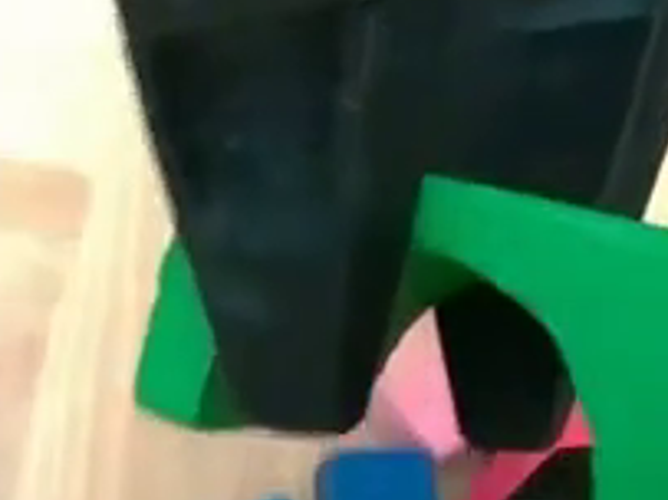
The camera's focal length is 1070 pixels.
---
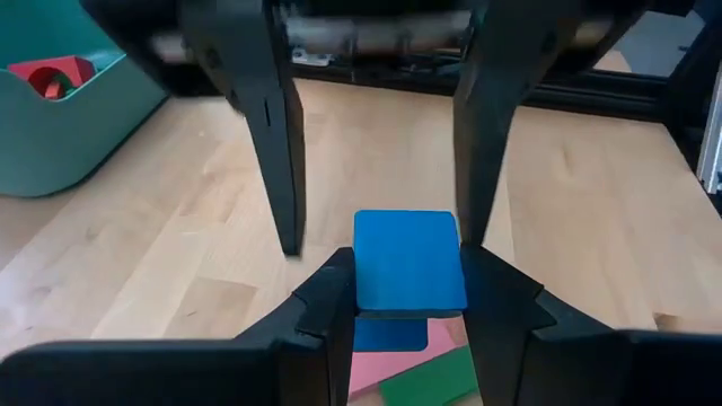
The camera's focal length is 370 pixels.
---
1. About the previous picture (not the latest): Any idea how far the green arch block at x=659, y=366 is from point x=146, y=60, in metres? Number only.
0.05
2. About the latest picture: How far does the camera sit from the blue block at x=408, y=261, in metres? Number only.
0.10
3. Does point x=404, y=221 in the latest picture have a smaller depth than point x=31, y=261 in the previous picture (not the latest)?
yes
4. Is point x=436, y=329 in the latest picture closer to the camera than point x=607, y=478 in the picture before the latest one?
no
